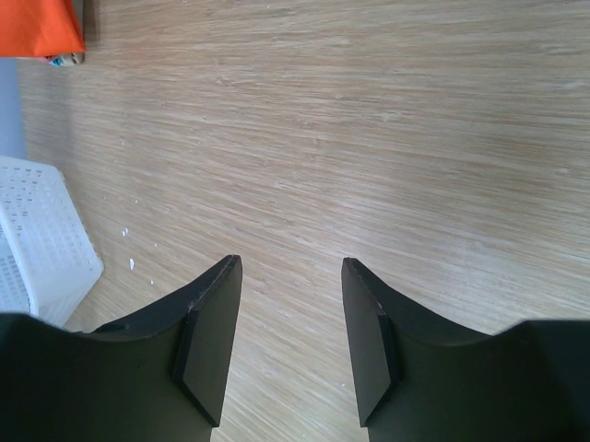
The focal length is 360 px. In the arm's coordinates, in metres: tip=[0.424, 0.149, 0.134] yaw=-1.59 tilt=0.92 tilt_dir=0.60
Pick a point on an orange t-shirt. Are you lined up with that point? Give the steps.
Orange t-shirt: pixel (38, 28)
Spot straight below the gripper: (398, 224)
Offset right in the picture ≈ -0.405 m
Offset up in the picture ≈ 0.188 m
Picture right, in the arm's axes = (cos(yaw), sin(yaw)) = (cos(-1.59), sin(-1.59)) = (-0.019, -1.000)
Picture up, in the arm's axes = (-sin(yaw), cos(yaw)) = (1.000, -0.019)
Move = offset right × picture right + offset up × picture up = -0.405 × (-0.019, -1.000) + 0.188 × (1.000, -0.019) = (0.196, 0.401) m
Target = tip + move = (0.424, 0.149) + (0.196, 0.401) = (0.620, 0.550) m
Distance to move = √(0.196² + 0.401²) = 0.446 m
Lined up (within 0.02 m)? 0.446 ≥ 0.02, so no
